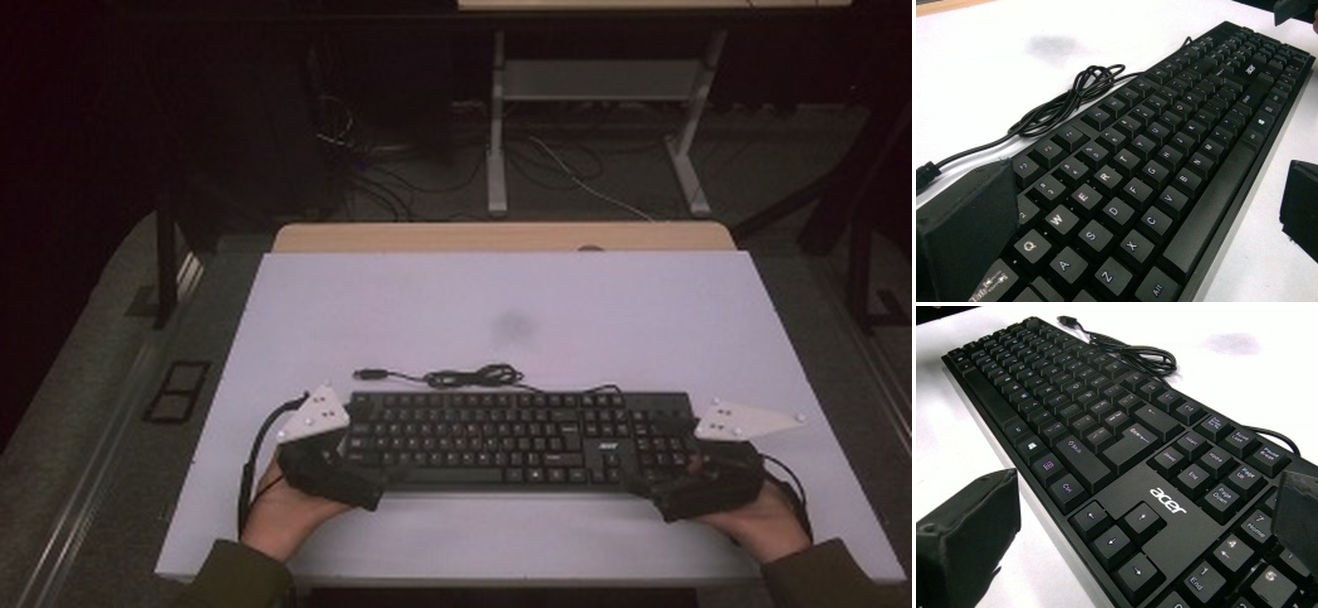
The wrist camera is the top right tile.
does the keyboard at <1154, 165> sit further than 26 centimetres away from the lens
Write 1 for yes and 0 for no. 0
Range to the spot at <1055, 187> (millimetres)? Roughly 155 millimetres
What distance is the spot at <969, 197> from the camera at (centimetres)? Roughly 6.6 centimetres
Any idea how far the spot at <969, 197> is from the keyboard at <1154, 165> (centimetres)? Roughly 12.4 centimetres
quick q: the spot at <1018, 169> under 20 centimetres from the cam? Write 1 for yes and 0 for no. 1
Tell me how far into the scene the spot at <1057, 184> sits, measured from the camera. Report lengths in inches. Roughly 6.2 inches
